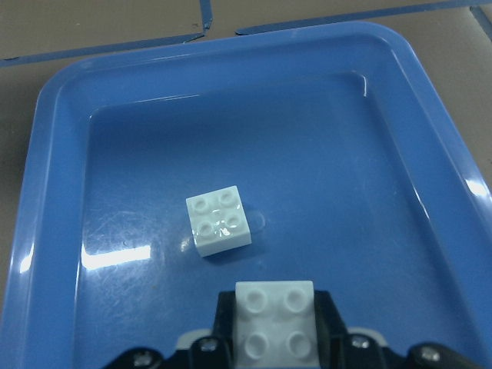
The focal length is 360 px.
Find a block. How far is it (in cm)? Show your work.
Location: (216, 211)
Endpoints: (210, 192), (225, 249)
Span in pixels = sqrt((225 - 210)^2 + (249 - 192)^2) = 59 px
Physical span: about 3.5 cm
Distance = focal length * physical span / span in pixels = 360 * 3.5 / 59 = 21.4 cm
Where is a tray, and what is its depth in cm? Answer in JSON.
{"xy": [324, 119], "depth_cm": 26.4}
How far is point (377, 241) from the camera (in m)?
0.22
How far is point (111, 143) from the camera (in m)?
0.26
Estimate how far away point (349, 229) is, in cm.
22.1
